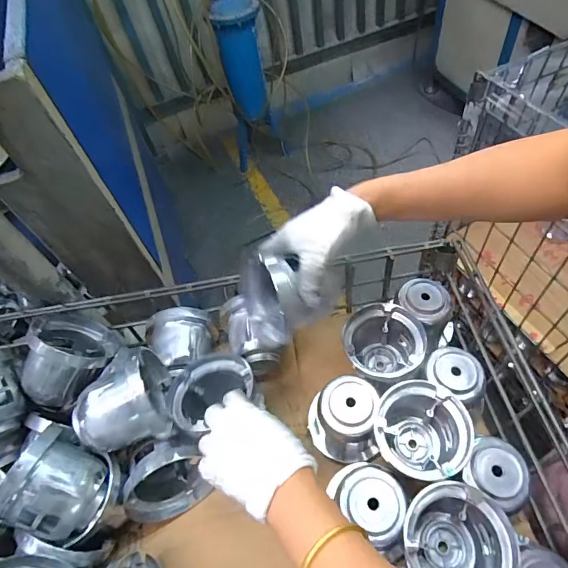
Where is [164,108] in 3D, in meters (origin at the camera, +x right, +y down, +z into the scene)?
(-0.564, -0.839, 1.954)

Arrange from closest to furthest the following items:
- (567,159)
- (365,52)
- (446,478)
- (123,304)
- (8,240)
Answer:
(567,159) → (446,478) → (8,240) → (123,304) → (365,52)

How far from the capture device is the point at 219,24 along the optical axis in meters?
1.453

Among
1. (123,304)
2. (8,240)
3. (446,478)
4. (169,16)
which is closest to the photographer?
(446,478)

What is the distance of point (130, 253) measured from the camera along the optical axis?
2.306 feet

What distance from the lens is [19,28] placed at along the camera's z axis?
506 mm

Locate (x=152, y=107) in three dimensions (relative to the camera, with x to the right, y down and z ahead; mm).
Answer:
(-606, -826, 1912)

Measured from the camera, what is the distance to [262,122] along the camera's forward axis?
1850 mm

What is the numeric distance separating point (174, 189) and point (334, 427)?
1.583 metres

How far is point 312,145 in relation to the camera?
194.7cm

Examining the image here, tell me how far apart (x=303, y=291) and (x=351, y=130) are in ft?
5.843

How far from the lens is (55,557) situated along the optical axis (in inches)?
15.61

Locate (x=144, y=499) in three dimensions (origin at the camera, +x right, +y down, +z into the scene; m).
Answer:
(-0.147, 0.229, 0.454)

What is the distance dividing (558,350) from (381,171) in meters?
1.202

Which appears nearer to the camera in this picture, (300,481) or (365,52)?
(300,481)

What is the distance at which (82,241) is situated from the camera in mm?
647

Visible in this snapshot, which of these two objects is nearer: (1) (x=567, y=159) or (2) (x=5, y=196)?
(1) (x=567, y=159)

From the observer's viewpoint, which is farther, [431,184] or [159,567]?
[159,567]

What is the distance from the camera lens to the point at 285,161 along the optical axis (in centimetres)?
195.3

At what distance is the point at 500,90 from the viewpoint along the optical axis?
0.694 meters

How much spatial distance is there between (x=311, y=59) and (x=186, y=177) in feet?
3.040

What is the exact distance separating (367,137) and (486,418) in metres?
1.686

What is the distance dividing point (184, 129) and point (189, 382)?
6.187ft
